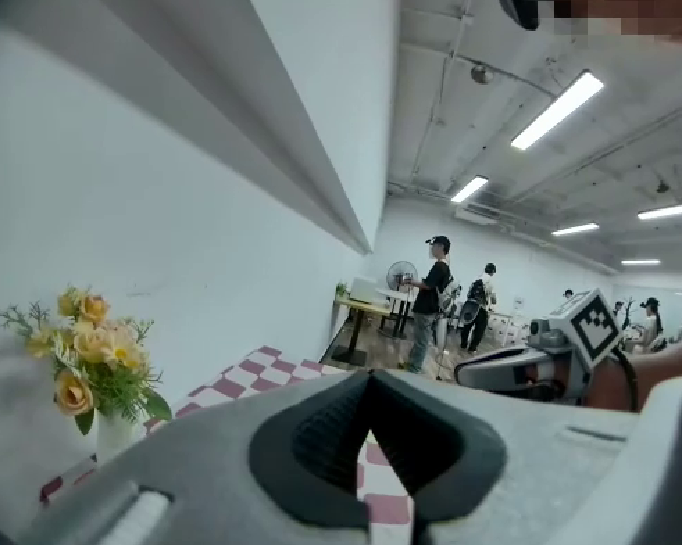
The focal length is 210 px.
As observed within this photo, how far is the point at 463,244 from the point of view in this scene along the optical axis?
4.371 meters

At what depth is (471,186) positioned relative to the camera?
9.594 ft

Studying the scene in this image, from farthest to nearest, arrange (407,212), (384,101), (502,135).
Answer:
(407,212) > (502,135) > (384,101)

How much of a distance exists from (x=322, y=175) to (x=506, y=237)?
17.233 ft

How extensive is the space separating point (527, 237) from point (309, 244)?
5460 millimetres

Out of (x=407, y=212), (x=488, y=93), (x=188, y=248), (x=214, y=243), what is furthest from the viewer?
(x=407, y=212)

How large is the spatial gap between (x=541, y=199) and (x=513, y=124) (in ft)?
8.575

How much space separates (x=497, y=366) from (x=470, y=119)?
3169 millimetres

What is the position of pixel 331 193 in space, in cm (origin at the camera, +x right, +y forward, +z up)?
(-5.5, 103.1, 40.1)

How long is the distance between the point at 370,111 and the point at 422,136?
219.9 cm

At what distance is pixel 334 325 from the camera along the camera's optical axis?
2607 mm

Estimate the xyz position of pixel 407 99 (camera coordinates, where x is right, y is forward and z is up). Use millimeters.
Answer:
(719, 1964, 2057)

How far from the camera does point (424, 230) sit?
14.902 ft

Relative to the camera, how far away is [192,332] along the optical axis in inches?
18.19

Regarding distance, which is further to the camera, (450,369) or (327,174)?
(450,369)

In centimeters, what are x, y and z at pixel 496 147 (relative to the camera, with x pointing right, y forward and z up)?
(228.3, 235.8, 192.2)

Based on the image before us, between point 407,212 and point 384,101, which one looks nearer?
point 384,101

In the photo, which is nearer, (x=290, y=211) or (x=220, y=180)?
(x=220, y=180)

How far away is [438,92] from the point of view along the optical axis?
1.581m

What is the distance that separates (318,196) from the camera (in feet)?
3.525

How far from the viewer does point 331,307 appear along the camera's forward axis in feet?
7.134

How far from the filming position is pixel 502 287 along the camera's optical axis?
4192 millimetres

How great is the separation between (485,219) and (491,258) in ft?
3.132
